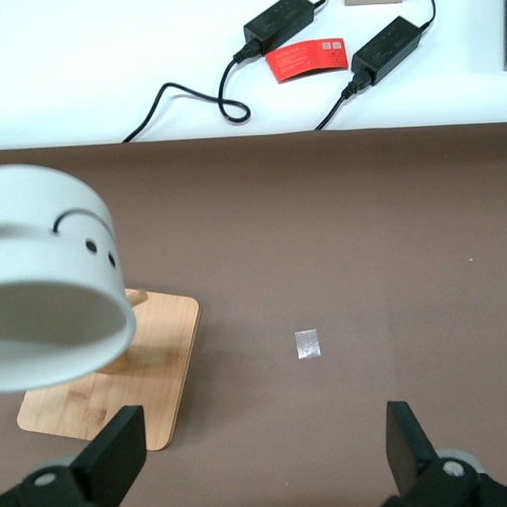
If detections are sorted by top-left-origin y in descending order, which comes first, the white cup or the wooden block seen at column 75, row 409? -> the wooden block
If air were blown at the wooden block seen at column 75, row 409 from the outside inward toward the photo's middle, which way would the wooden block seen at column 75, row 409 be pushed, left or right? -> right
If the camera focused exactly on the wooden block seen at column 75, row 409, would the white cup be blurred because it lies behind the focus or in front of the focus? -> in front of the focus
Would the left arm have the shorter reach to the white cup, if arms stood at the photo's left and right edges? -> yes
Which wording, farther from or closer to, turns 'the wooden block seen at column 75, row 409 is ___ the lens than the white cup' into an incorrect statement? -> closer to
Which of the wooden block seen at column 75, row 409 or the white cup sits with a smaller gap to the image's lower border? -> the wooden block
